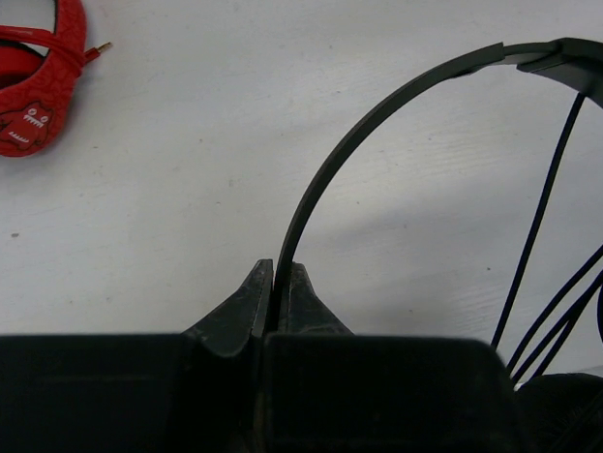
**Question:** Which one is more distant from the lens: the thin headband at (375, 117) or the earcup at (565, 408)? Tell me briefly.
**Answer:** The earcup, by depth.

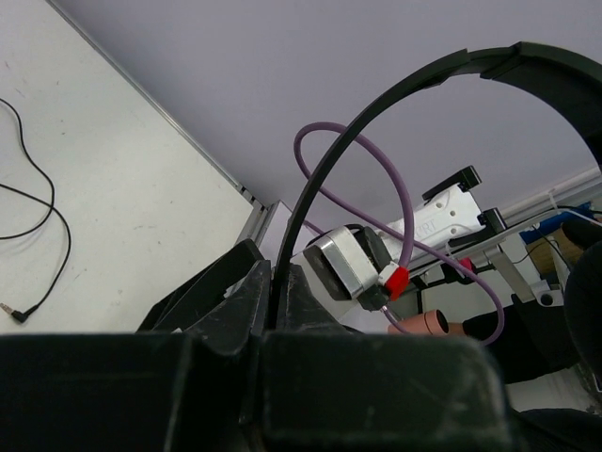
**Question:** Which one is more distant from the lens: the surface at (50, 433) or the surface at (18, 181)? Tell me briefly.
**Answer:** The surface at (18, 181), by depth.

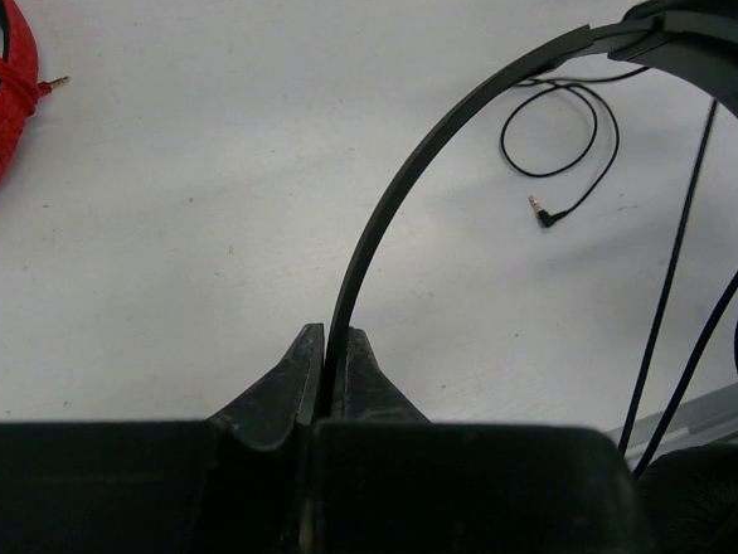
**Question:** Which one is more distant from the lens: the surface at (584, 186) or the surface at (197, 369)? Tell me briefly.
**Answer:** The surface at (584, 186), by depth.

